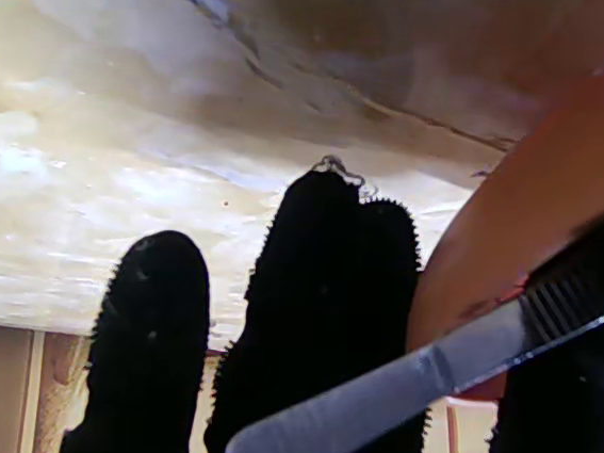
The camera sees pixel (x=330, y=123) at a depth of 126 millimetres.
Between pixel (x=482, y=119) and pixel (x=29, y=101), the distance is 94 millimetres.
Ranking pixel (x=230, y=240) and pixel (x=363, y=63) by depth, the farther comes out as pixel (x=230, y=240).
